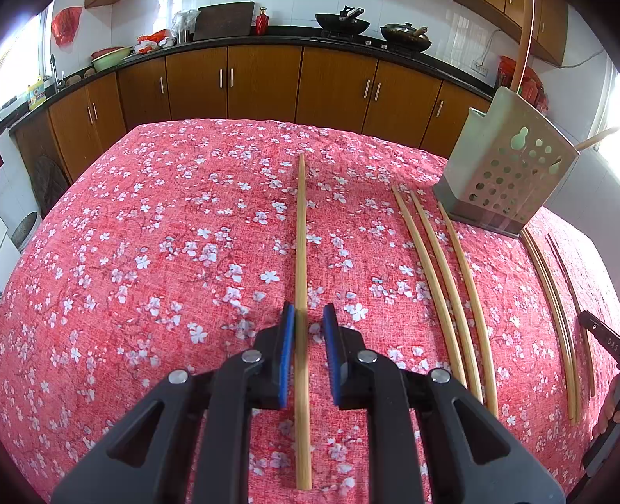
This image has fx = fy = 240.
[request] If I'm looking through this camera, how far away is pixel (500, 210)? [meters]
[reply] 0.194m
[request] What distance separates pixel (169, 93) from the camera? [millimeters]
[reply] 975mm
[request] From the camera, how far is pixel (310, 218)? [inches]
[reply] 7.3in
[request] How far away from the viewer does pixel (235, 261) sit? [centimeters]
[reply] 14.9cm
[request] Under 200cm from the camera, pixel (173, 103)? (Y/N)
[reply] Y
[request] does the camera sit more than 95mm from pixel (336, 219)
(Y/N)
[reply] Y
